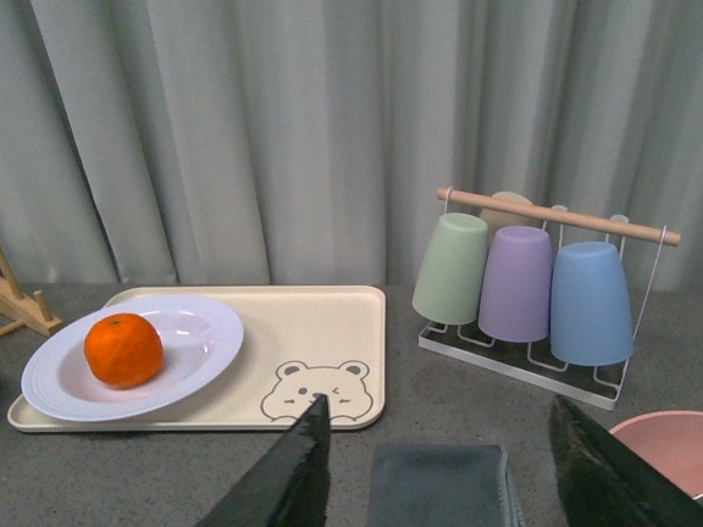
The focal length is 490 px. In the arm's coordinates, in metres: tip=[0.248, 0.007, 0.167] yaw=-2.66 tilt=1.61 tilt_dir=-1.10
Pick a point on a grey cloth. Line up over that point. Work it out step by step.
Grey cloth: pixel (446, 521)
Where the gripper would land: below the picture
Gap right in the picture ≈ 0.030 m
Gap up in the picture ≈ 0.178 m
Picture right, in the arm's axes = (cos(yaw), sin(yaw)) = (cos(-2.66), sin(-2.66)) = (-0.886, -0.463)
Picture up, in the arm's axes = (-sin(yaw), cos(yaw)) = (0.463, -0.886)
Move = gap right · picture right + gap up · picture up = 0.030 · (-0.886, -0.463) + 0.178 · (0.463, -0.886) = (0.056, -0.172) m
Goal = tip + move = (0.248, 0.007) + (0.056, -0.172) = (0.304, -0.165) m
Length of the move = √(0.056² + (-0.172)²) = 0.181 m
Lined up already (within 0.02 m)? 0.181 ≥ 0.02, so no
